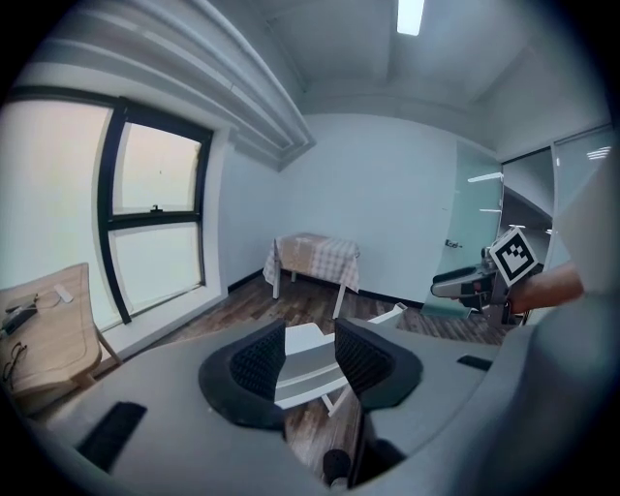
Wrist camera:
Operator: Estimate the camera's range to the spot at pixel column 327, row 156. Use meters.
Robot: 1.749 meters
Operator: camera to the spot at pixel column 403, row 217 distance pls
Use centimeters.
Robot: 164.4 centimeters
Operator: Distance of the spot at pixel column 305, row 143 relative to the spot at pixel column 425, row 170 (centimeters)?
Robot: 162.8 centimeters
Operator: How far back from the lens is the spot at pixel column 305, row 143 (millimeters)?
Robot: 1791 millimeters
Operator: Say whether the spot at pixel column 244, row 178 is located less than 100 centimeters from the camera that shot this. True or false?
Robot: false
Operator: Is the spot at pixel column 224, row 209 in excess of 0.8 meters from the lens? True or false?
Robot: true
